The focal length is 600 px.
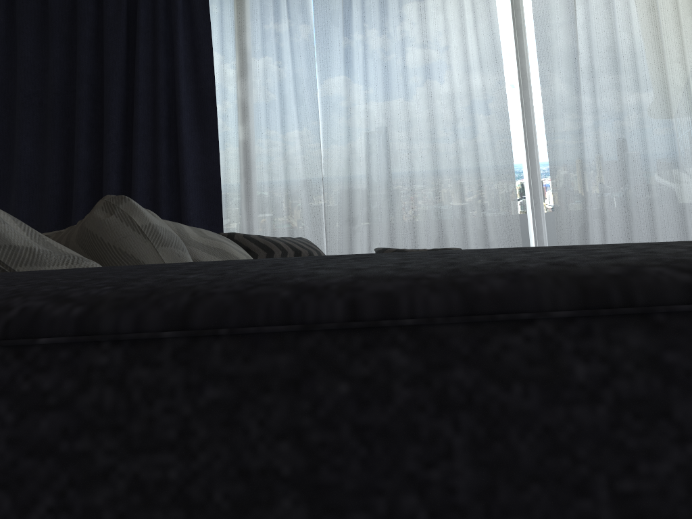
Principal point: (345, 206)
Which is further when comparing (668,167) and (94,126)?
(94,126)

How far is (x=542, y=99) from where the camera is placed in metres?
3.41

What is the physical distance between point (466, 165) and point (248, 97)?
4.47ft

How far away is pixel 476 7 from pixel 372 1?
0.63m

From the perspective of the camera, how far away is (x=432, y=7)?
363 centimetres

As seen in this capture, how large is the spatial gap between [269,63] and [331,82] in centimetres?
41

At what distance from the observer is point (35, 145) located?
366 centimetres

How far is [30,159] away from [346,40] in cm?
205

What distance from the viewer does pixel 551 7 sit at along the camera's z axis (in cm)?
348

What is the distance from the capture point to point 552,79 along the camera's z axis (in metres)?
3.41

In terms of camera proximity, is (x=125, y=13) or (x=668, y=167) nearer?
(x=668, y=167)

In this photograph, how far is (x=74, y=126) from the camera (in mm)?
3671

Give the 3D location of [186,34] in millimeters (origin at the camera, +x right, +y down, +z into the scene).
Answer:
(-980, -1060, 3676)

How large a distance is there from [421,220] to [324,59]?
3.72 ft

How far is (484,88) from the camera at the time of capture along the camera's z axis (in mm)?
3477

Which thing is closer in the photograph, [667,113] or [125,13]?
[667,113]

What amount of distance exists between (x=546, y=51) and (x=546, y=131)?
469mm

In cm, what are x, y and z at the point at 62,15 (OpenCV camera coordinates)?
(-177, -119, 373)

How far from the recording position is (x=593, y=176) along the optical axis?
3343 mm

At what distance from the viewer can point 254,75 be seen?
3.68 metres

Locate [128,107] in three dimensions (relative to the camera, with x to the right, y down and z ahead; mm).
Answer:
(-1337, -606, 3673)
